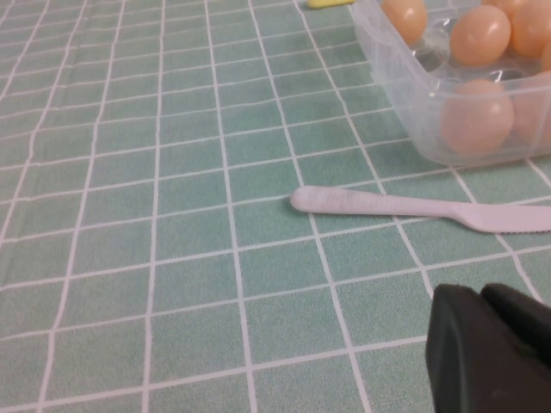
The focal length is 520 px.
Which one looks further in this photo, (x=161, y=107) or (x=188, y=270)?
(x=161, y=107)

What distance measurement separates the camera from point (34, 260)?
0.32 m

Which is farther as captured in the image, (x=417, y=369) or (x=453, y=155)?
(x=453, y=155)

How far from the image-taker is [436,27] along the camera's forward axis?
0.48 metres

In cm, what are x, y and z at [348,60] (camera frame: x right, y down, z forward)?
(6.3, -13.6, 47.1)

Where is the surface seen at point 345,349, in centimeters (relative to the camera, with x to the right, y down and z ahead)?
(3.2, 6.6, 24.9)

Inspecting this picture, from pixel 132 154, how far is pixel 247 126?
91mm

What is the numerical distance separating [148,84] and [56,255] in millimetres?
215

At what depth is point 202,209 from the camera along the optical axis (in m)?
0.34

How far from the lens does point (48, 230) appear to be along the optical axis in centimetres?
34.3

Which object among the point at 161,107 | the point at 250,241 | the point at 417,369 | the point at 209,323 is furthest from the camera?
the point at 161,107

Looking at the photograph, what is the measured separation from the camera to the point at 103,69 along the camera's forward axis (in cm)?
51.8

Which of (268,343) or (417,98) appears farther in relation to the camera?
(417,98)

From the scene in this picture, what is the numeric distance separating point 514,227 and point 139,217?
0.743ft

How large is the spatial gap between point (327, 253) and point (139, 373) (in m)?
0.12

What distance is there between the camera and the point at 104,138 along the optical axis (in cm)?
42.0

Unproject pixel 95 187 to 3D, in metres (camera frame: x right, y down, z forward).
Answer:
(-0.128, -0.017, 0.372)

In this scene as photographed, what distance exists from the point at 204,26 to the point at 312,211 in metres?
0.33

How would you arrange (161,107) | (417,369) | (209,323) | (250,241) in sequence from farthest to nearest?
(161,107), (250,241), (209,323), (417,369)

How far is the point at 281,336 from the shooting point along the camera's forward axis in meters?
0.26

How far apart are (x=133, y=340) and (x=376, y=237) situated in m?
0.14

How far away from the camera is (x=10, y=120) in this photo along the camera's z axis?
0.46 m

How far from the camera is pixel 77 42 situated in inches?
22.73
